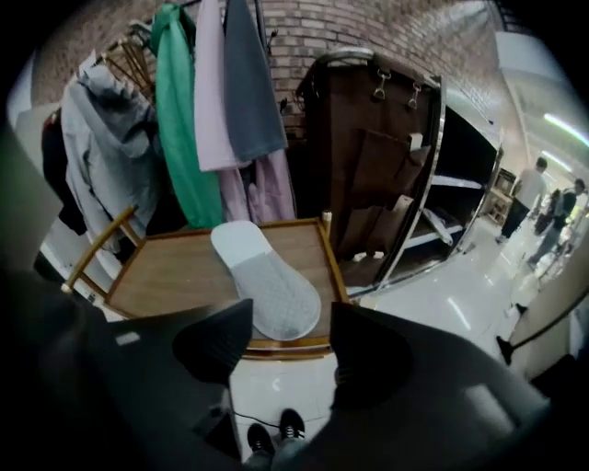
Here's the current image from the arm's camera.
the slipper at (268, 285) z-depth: 0.24 meters.
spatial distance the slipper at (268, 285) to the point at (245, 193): 0.35 meters.
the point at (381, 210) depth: 0.37 meters.
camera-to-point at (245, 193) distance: 0.47 meters.
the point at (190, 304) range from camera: 0.23 meters.
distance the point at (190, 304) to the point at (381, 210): 0.54 meters.
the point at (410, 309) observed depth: 0.72 meters.
